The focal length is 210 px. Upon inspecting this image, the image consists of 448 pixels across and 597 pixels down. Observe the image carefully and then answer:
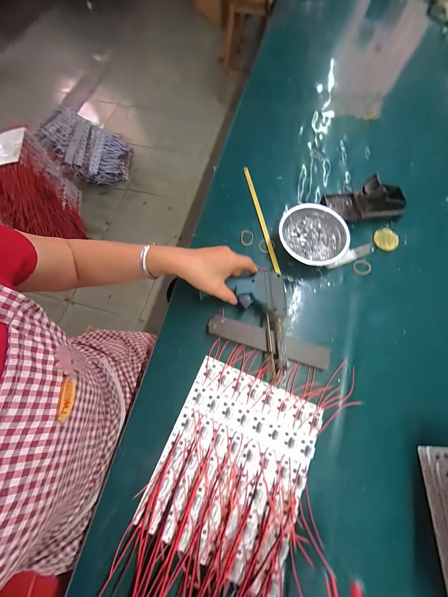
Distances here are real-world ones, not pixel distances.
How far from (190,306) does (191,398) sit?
149 mm

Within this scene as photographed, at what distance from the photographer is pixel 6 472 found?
16.7 centimetres

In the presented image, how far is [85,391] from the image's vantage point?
0.260 meters

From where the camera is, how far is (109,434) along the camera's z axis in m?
0.351

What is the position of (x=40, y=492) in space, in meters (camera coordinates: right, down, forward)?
(-0.158, 0.167, 0.185)

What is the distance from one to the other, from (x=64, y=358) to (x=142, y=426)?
0.178 meters

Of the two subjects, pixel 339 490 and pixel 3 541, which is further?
pixel 339 490

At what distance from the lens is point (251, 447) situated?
0.321m

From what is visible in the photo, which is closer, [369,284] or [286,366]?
[286,366]

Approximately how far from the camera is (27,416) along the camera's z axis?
0.613 ft

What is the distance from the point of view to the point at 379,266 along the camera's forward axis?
411 mm

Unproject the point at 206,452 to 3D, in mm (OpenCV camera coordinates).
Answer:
(-26, 229, 319)

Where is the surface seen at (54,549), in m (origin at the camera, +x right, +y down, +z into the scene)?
(-0.255, 0.378, 0.323)

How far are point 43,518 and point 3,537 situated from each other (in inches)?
1.42

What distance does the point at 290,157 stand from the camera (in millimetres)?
555

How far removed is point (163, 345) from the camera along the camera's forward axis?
37.1cm

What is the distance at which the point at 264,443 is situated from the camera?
1.057ft

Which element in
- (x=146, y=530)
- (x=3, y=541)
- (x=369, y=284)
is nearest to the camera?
(x=3, y=541)

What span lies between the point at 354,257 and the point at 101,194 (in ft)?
5.638

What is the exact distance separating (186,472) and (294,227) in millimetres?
455

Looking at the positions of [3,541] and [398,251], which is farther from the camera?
[398,251]

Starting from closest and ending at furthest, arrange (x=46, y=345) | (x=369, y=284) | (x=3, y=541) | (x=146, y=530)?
1. (x=3, y=541)
2. (x=46, y=345)
3. (x=146, y=530)
4. (x=369, y=284)

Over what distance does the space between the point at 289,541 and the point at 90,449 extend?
290 mm
